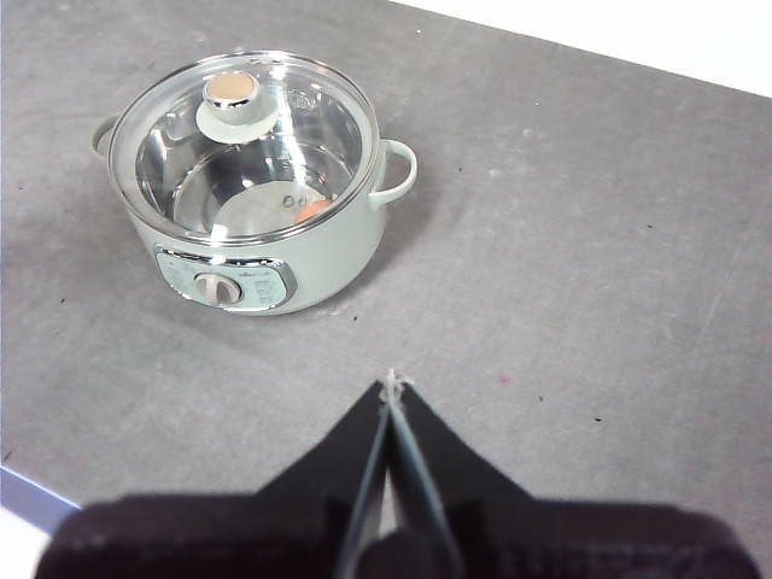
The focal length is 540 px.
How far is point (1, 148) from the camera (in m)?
0.66
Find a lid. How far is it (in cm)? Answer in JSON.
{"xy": [229, 168], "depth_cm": 59.8}
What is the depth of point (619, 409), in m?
0.50
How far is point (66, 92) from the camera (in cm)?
71.6
